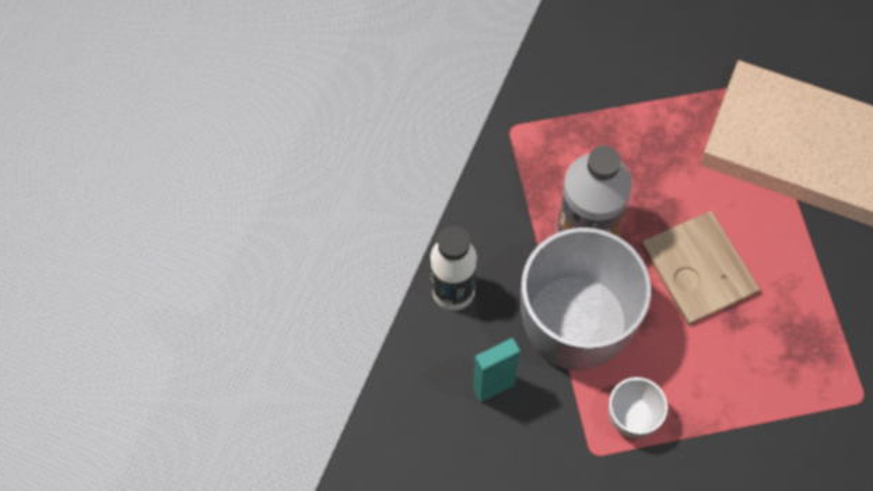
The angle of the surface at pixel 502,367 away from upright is 1 degree.
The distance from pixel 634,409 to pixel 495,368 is 162 millimeters.
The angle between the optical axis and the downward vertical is 24 degrees.
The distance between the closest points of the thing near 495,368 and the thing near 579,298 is 28 millimeters.
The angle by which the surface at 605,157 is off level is 0 degrees.
